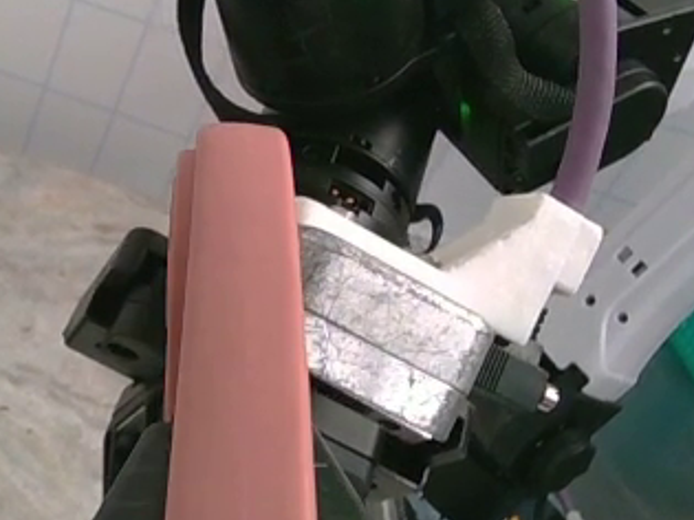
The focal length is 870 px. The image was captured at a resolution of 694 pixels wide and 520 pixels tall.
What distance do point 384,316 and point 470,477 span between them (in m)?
0.41

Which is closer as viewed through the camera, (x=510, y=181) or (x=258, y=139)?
(x=258, y=139)

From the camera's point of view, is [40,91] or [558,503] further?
[40,91]

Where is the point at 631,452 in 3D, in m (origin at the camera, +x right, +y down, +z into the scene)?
(0.222, 0.150, 0.741)

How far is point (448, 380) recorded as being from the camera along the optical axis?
0.16 m

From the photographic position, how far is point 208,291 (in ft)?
0.28

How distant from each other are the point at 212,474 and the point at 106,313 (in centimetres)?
15.3

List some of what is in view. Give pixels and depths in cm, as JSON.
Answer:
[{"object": "salmon-pink soft phone case", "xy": [239, 455], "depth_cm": 7.3}]

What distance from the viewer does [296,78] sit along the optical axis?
226 millimetres

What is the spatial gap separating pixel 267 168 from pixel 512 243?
8.4 centimetres

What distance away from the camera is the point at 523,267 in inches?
6.67

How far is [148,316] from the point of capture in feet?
0.67

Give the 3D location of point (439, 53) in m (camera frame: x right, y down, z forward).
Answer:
(0.026, -0.059, 0.249)

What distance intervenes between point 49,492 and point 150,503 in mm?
423

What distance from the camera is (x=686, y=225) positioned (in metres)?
0.46

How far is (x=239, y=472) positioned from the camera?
72mm

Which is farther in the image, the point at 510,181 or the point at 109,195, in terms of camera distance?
the point at 109,195

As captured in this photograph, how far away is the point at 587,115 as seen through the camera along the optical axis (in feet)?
0.61
